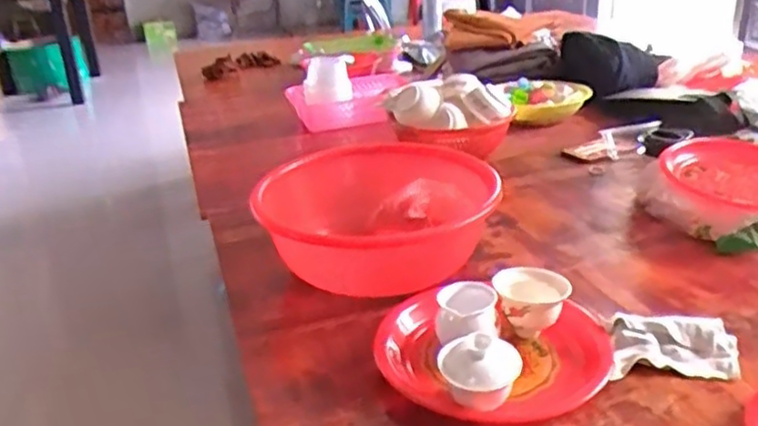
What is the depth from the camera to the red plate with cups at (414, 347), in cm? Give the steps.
Edges: (373, 346), (613, 369)
Actual size across the view ≈ 27.7 cm
Size in the image = sqrt((613 - 373)^2 + (369 - 346)^2) = 241 px
Focal length ≈ 680 px
Distance = focal length * actual size / size in the image = 680 * 27.7 / 241 = 78.2 cm
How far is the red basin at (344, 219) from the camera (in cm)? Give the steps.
Edges: (248, 198), (501, 198)
Actual size across the view ≈ 37.8 cm
Size in the image = 501 - 248 = 253 px
Distance = focal length * actual size / size in the image = 680 * 37.8 / 253 = 101.6 cm
